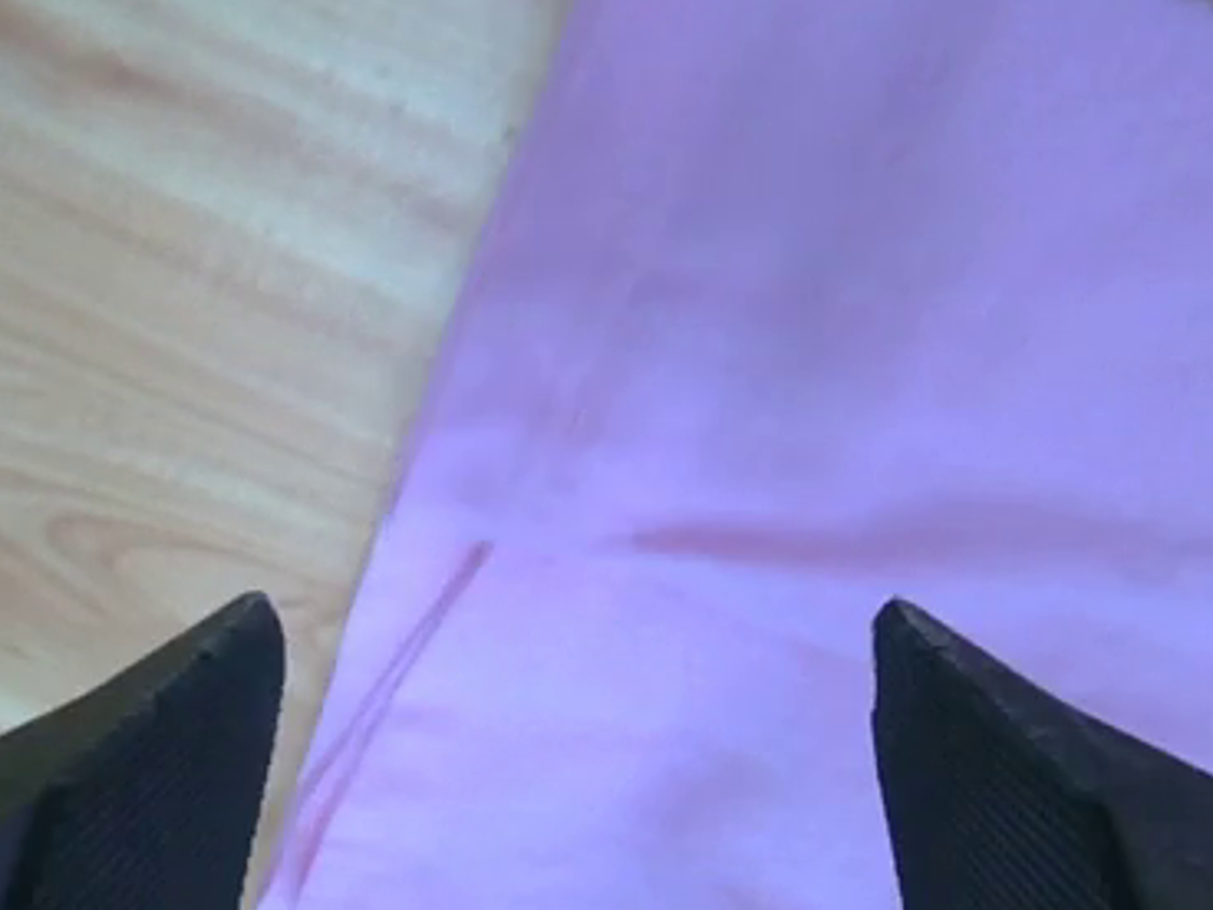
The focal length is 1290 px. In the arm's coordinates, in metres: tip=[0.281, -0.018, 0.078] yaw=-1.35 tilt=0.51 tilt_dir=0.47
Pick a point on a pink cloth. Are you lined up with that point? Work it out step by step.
Pink cloth: at (937, 262)
Where the gripper would land: (632, 447)
Offset right in the image ≈ 0.045 m
Offset up in the image ≈ 0.033 m
Image right, in the arm's axes = (cos(yaw), sin(yaw)) = (cos(-1.35), sin(-1.35)) = (0.219, -0.976)
Image up, in the arm's axes = (-sin(yaw), cos(yaw)) = (0.976, 0.219)
Move = offset right * image right + offset up * image up = 0.045 * (0.219, -0.976) + 0.033 * (0.976, 0.219) = (0.042, -0.037) m
New position = tip + move = (0.281, -0.018) + (0.042, -0.037) = (0.323, -0.055) m
Length of the move = sqrt(0.042^2 + (-0.037)^2) = 0.056 m
Lined up (within 0.02 m)? 0.056 >= 0.02, so no
